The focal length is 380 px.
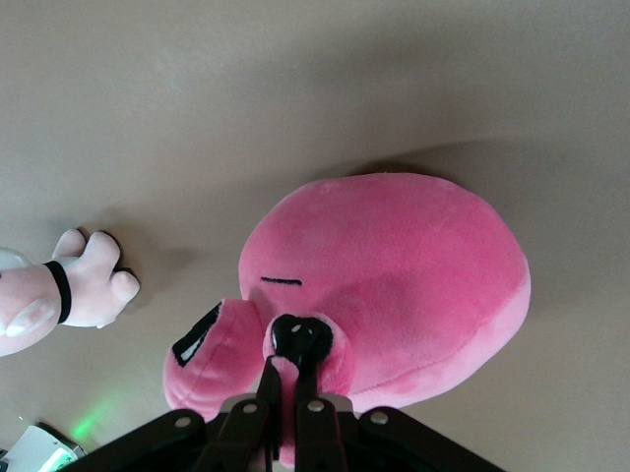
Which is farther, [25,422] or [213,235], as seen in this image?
[25,422]

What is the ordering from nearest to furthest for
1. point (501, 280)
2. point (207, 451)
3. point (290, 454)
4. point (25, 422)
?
point (207, 451) → point (290, 454) → point (501, 280) → point (25, 422)

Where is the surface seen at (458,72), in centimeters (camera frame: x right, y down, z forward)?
(9.0, -10.6, 24.2)

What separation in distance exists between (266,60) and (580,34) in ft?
0.656

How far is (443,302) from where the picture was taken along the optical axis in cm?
18.0

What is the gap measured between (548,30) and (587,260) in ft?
0.516

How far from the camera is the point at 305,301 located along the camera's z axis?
18.0 centimetres

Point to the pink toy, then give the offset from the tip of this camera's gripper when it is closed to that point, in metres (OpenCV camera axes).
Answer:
[389,286], offset (0.045, -0.037, 0.015)

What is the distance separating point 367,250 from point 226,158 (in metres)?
0.202

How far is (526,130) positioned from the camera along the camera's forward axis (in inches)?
9.61

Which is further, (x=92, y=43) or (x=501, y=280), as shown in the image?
(x=92, y=43)

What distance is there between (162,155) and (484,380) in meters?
0.376

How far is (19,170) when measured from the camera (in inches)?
18.38

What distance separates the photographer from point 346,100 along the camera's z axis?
277mm

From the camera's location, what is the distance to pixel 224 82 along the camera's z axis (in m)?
0.306

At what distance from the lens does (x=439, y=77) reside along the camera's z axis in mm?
247

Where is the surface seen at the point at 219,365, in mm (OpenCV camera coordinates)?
(-42, 55, 162)

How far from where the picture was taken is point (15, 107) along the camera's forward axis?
1.357 ft
